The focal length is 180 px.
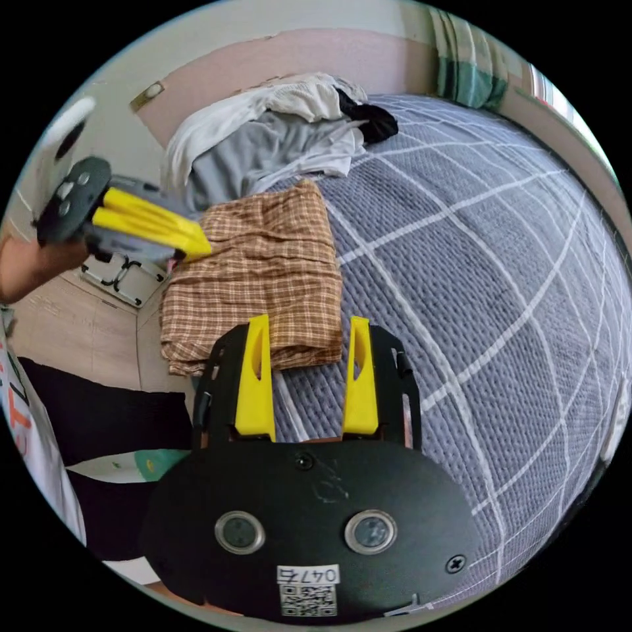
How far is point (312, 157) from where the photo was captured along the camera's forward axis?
11.99 inches

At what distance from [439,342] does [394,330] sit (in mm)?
55

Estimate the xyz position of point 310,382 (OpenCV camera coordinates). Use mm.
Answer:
(-7, 71, 200)

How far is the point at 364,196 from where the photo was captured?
0.875 ft

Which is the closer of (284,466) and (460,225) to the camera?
(284,466)

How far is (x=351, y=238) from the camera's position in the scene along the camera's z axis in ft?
0.80

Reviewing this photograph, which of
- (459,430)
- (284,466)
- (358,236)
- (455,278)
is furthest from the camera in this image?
(358,236)

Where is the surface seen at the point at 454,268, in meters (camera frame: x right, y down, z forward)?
(0.184, -0.067, 0.202)

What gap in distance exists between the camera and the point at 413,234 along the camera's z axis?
229mm

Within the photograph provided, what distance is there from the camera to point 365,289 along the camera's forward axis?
0.718 ft

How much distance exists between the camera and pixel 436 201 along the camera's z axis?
234mm

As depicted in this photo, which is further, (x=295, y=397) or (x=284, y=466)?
(x=295, y=397)

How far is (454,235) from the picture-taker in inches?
8.43

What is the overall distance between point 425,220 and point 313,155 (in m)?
0.28

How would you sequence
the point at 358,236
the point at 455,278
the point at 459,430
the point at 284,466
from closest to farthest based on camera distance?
the point at 284,466 → the point at 459,430 → the point at 455,278 → the point at 358,236

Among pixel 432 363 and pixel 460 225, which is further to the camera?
pixel 460 225

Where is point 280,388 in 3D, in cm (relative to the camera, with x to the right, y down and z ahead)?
(-4.3, 8.1, 20.5)

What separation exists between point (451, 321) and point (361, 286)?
0.12 meters

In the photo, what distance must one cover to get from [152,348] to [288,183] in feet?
5.01

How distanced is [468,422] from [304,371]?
0.660 feet

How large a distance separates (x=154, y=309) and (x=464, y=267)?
6.232 ft

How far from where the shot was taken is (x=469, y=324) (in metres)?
0.18

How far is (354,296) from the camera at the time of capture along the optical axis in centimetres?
21.8
